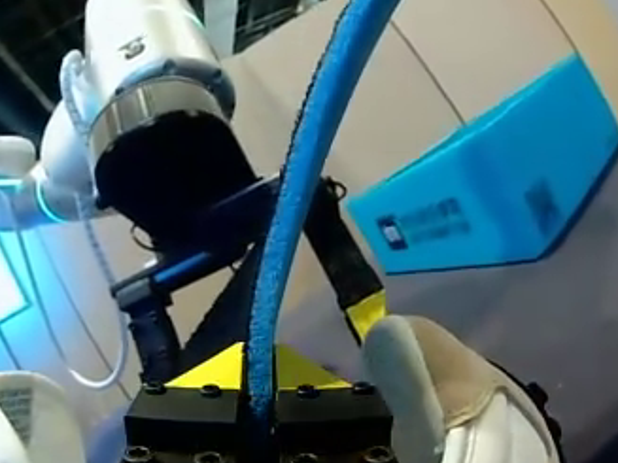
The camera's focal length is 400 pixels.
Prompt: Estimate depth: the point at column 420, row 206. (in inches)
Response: about 19.3 inches

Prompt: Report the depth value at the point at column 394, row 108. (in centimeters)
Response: about 197.8 centimeters

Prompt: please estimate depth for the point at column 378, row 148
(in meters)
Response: about 1.988 meters

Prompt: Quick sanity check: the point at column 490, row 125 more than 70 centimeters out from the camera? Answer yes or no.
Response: no

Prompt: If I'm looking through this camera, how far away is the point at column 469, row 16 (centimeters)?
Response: about 176.7 centimeters

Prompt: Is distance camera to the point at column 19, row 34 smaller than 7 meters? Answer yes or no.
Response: yes

